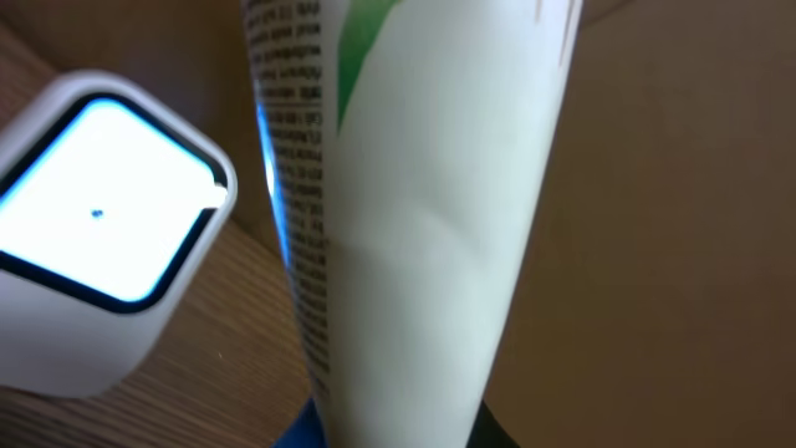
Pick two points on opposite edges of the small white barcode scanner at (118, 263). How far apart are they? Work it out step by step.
Physical size ≈ 13.4 cm
Opposite edges: (118, 77), (118, 381)
Size in pixels = 381 - 77 = 304 px
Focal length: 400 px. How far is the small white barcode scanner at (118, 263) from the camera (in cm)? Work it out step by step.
Distance = focal length × physical size / size in pixels = 400 × 13.4 / 304 = 17.6 cm
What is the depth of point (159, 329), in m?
0.180
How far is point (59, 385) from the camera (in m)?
0.178
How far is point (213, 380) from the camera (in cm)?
24.9
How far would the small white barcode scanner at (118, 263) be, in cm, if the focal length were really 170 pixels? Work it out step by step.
Distance = focal length × physical size / size in pixels = 170 × 13.4 / 304 = 7.5 cm
